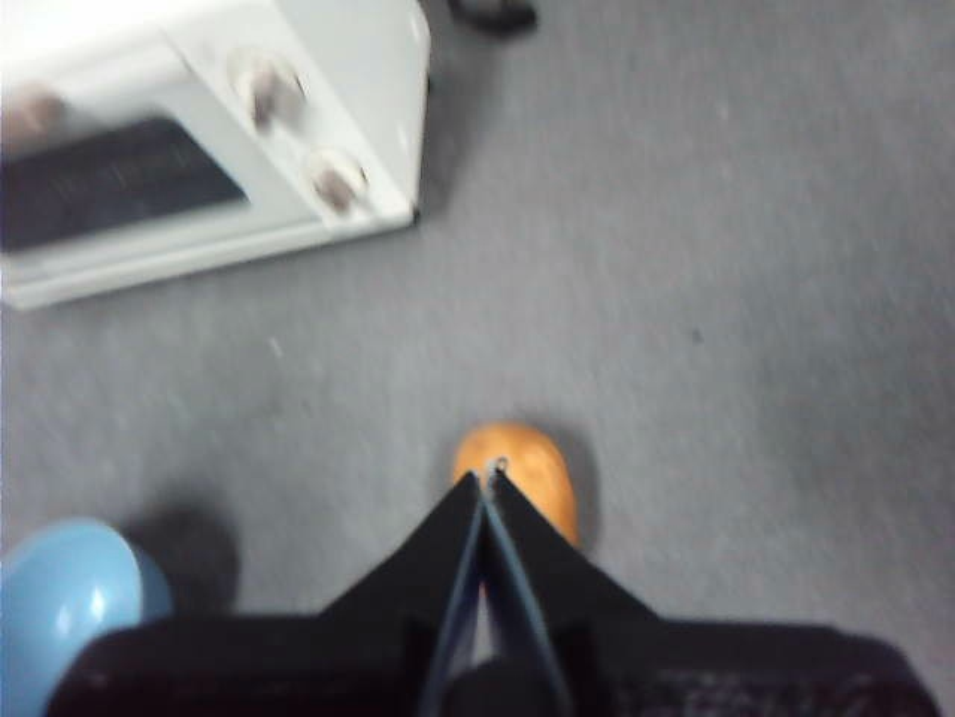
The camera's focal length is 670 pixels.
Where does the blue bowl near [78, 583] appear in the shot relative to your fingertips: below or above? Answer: Below.
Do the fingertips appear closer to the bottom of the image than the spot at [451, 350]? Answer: Yes.
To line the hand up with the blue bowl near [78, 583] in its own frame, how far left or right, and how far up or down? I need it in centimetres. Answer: 24.5 centimeters to the left / 20.1 centimeters down.
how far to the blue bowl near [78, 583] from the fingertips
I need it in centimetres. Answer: Roughly 38.2 centimeters.
